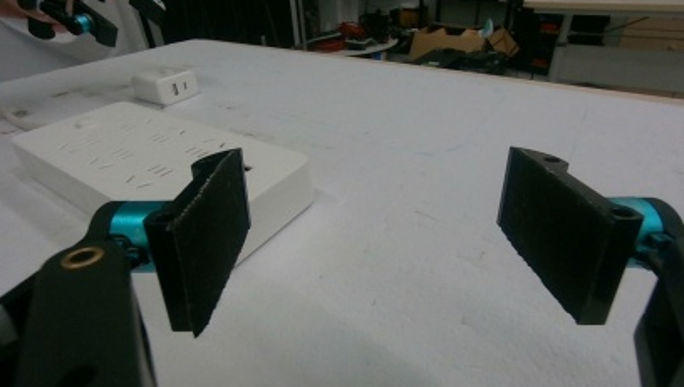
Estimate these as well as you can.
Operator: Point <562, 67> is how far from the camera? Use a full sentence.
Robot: Relative to the camera, point <562, 67> sits at a depth of 150 cm.
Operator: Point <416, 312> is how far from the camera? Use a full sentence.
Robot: Relative to the camera, point <416, 312> sits at a depth of 15 cm.
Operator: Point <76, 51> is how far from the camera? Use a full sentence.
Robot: Relative to the camera, point <76, 51> sits at a depth of 150 cm.
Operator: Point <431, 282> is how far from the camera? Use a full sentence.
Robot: Relative to the camera, point <431, 282> sits at a depth of 17 cm.
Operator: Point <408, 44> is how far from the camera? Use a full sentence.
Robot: Relative to the camera, point <408, 44> sits at a depth of 290 cm.
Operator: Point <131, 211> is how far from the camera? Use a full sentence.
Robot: Relative to the camera, point <131, 211> sits at a depth of 8 cm.
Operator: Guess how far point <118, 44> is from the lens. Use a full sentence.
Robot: From the look of it, point <118, 44> is 153 cm from the camera.
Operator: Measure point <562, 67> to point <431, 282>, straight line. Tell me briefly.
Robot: The straight-line distance between point <562, 67> and point <431, 282> is 170 cm.
